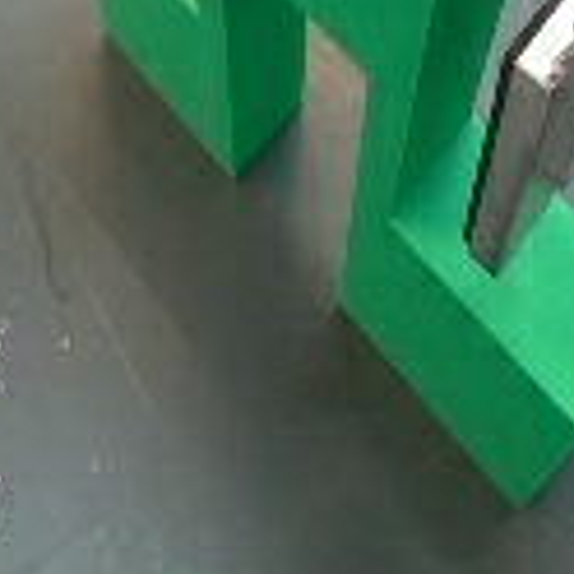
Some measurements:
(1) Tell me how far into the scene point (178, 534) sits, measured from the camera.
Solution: 17.4 centimeters
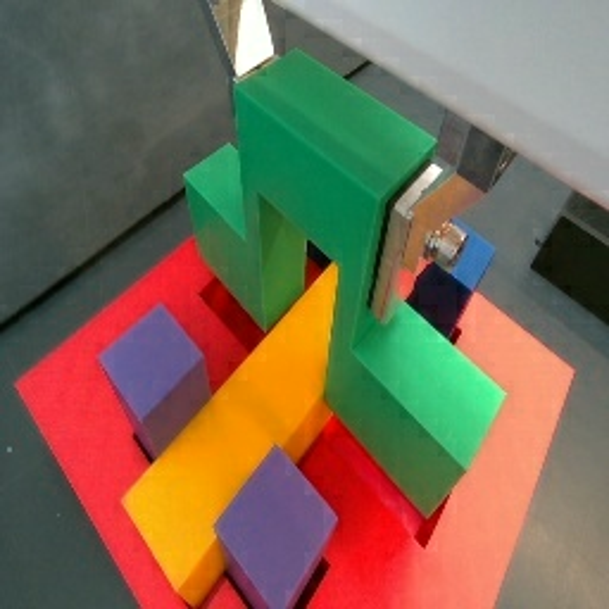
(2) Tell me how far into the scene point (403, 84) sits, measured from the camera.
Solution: 48.4 centimeters
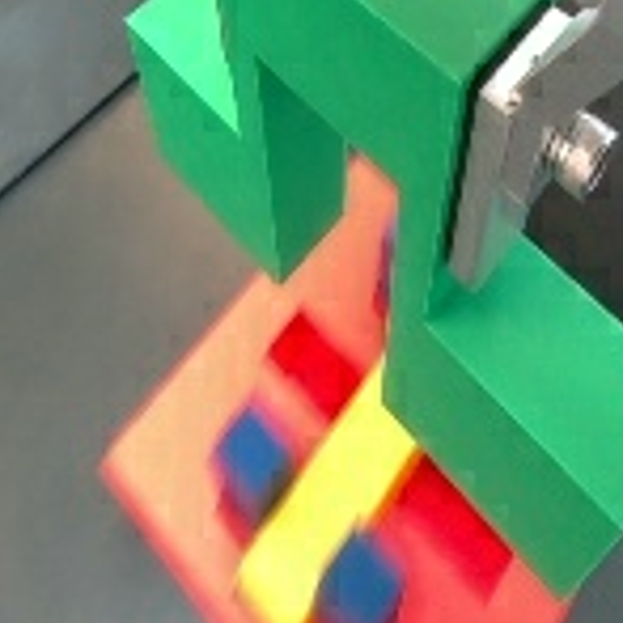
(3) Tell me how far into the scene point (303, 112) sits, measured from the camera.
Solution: 16.8 centimeters
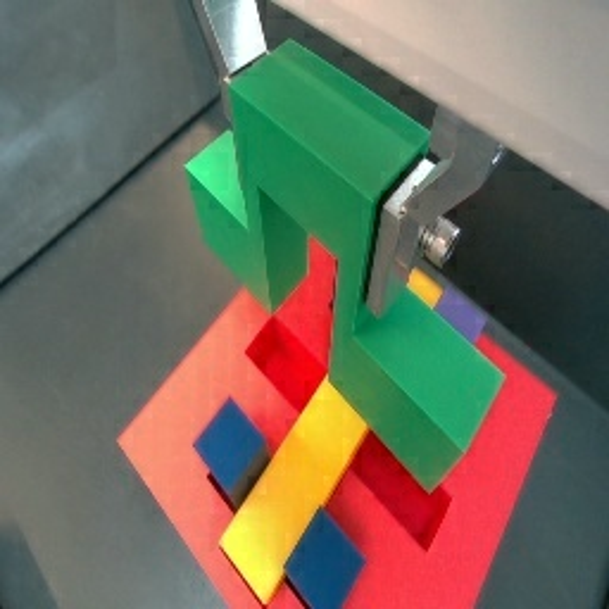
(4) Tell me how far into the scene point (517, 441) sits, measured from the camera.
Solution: 26.0 centimeters
